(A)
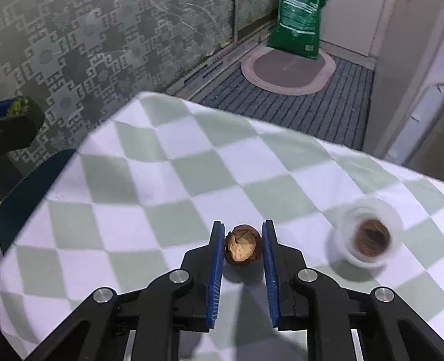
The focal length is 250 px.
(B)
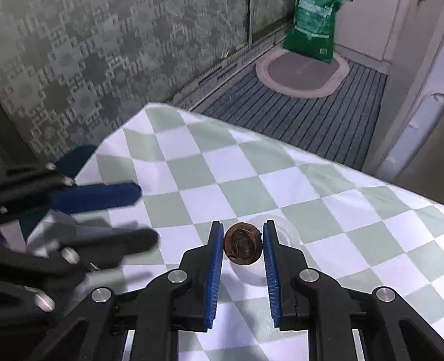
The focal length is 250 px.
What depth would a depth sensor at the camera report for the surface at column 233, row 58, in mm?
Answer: 919mm
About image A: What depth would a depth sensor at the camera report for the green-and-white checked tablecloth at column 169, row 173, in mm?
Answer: 160mm
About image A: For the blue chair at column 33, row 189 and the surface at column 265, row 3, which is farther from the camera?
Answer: The surface at column 265, row 3
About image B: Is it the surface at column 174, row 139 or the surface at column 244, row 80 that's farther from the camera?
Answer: The surface at column 244, row 80
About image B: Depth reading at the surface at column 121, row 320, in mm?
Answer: 69mm
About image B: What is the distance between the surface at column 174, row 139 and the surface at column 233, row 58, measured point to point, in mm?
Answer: 839mm
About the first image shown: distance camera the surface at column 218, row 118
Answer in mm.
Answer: 171mm
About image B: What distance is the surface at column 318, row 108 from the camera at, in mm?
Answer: 903mm
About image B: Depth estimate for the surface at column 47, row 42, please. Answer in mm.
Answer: 352mm
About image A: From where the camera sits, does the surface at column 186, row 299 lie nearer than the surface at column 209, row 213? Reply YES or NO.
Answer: YES
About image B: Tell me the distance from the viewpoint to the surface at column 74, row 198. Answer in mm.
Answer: 139mm
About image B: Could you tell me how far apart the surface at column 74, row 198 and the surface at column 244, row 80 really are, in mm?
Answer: 998mm
